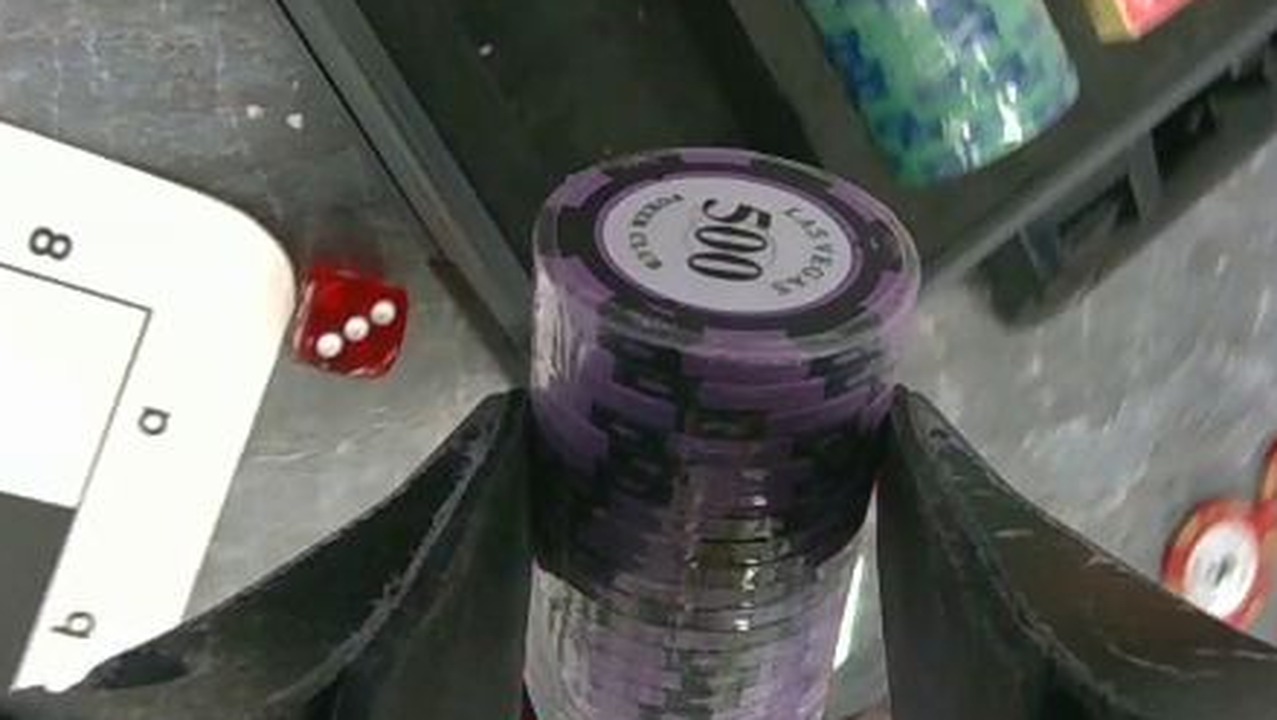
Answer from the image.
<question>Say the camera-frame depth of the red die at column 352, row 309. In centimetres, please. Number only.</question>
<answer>22.1</answer>
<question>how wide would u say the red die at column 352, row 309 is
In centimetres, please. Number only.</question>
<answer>1.8</answer>
